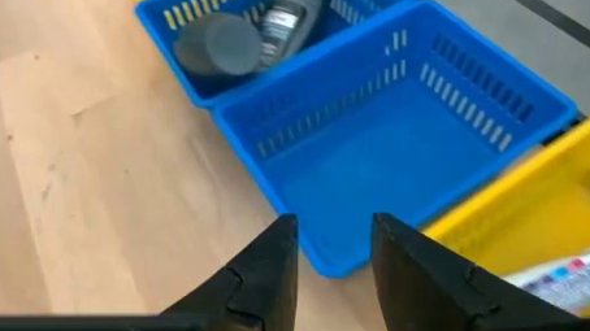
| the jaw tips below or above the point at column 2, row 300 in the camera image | above |
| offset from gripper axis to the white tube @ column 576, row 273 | right 12.4 cm / down 6.4 cm |
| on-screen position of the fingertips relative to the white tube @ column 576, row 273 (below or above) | above |
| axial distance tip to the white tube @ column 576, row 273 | 6.9 cm |
